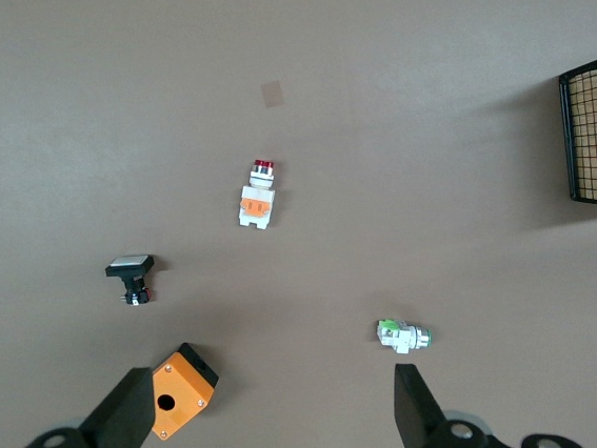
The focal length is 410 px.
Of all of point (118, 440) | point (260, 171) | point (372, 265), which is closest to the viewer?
point (118, 440)

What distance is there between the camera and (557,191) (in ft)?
1.65

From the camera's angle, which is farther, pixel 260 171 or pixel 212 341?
pixel 212 341

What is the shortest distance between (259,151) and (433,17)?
0.860ft

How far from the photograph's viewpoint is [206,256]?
0.53 metres

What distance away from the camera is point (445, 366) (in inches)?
21.34

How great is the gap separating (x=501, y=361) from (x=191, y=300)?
16.55 inches

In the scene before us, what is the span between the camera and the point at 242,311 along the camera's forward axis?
1.774ft

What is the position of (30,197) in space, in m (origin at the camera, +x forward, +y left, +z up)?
(0.527, 0.348, 0.035)

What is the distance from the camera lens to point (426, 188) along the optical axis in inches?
20.00

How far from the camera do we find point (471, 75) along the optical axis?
486 mm

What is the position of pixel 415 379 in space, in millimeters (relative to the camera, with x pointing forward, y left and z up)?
(136, -39, -52)

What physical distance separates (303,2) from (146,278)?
1.303 ft

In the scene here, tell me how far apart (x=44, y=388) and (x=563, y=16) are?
82.2 cm

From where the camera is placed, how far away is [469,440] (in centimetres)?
10.0

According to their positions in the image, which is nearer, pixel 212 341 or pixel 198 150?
pixel 198 150

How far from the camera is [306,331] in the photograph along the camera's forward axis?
1.777 feet

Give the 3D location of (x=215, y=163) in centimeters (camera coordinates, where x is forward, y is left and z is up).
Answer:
(51.3, 10.4, 7.6)

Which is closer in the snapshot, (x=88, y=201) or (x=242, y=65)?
(x=242, y=65)

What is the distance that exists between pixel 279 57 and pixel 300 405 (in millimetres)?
456

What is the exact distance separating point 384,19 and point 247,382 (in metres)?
0.50

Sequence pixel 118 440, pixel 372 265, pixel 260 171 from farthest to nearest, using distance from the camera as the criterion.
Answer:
pixel 372 265
pixel 260 171
pixel 118 440

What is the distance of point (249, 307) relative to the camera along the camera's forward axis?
53.9 cm
